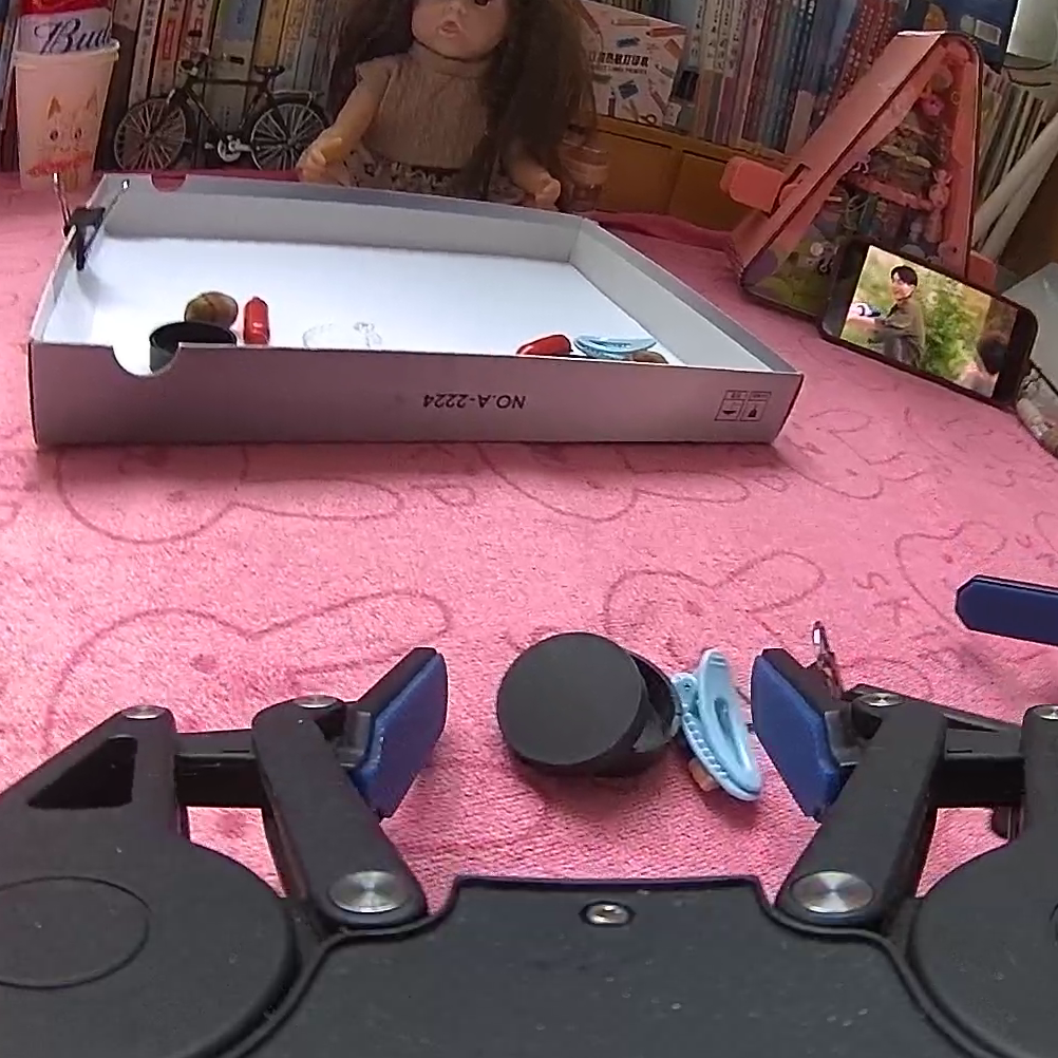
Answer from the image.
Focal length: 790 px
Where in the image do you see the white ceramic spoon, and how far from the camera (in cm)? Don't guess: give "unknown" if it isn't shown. unknown
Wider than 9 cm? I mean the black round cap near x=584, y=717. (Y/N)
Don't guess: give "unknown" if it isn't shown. N
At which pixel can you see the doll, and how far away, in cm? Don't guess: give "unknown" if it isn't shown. x=451, y=92, 49.0 cm
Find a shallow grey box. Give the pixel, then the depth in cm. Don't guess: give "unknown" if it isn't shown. x=412, y=416, 25.7 cm
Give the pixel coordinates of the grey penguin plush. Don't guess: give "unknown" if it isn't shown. unknown
